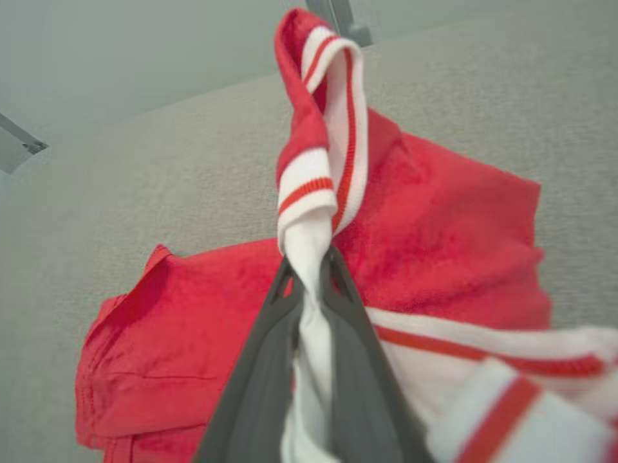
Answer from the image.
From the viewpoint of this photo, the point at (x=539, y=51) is 10.0 inches away.
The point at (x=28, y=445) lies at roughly 9.1 inches from the camera.
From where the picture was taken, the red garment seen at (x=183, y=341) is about 8.0 inches away.
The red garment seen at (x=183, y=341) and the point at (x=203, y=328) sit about 0.6 inches from each other.
